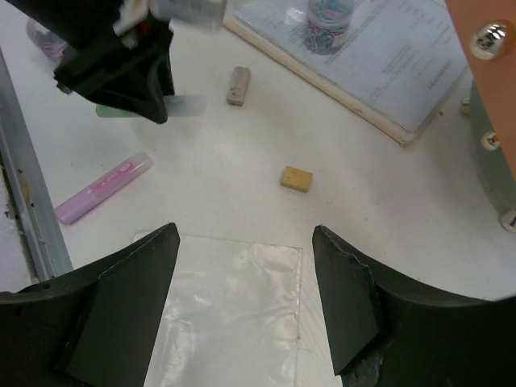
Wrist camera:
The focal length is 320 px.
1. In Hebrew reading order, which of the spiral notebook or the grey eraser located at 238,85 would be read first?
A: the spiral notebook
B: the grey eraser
A
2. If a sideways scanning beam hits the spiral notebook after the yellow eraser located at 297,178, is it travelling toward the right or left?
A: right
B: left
A
